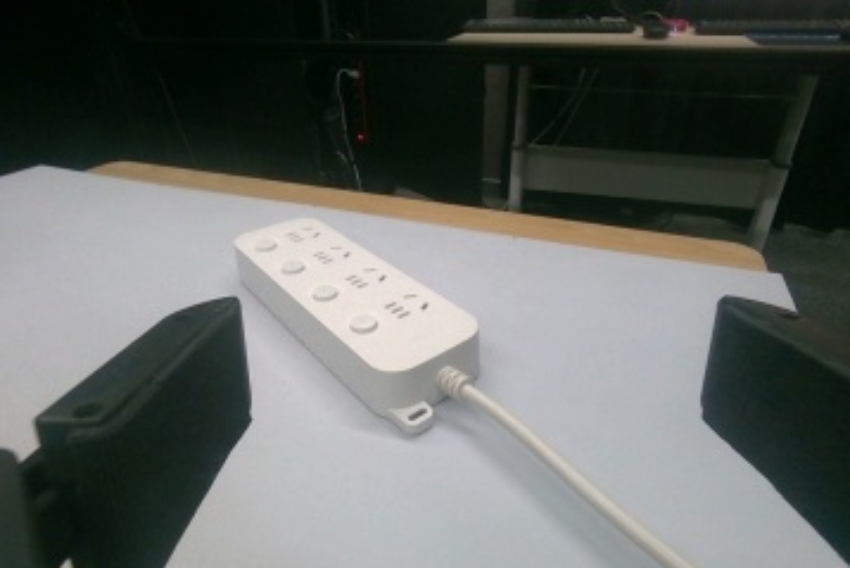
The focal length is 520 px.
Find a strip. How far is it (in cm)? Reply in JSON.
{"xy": [354, 312], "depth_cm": 28.9}
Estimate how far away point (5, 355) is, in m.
0.306
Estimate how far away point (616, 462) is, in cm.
23.3
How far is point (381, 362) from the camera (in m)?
0.253
